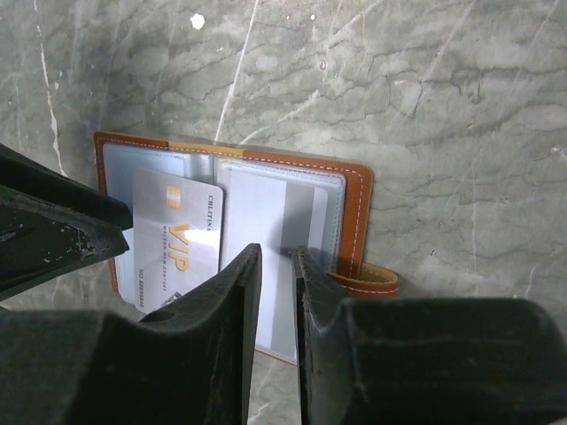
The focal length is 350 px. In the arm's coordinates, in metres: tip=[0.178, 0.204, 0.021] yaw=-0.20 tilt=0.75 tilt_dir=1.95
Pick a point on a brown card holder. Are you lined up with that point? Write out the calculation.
Brown card holder: at (365, 279)
Spot straight below the gripper: (289, 244)
Offset right in the image ≈ 0.033 m
Offset up in the image ≈ -0.012 m
Image right, in the arm's axes = (cos(yaw), sin(yaw)) = (cos(-0.20), sin(-0.20)) = (0.980, -0.199)
Image up, in the arm's axes = (-sin(yaw), cos(yaw)) = (0.199, 0.980)
Move = offset right × image right + offset up × image up = 0.033 × (0.980, -0.199) + (-0.012) × (0.199, 0.980) = (0.030, -0.018) m
Target = tip + move = (0.178, 0.204) + (0.030, -0.018) = (0.208, 0.186) m
Distance to move = √(0.030² + (-0.018)²) = 0.035 m
Lined up (within 0.02 m)? 0.035 ≥ 0.02, so no
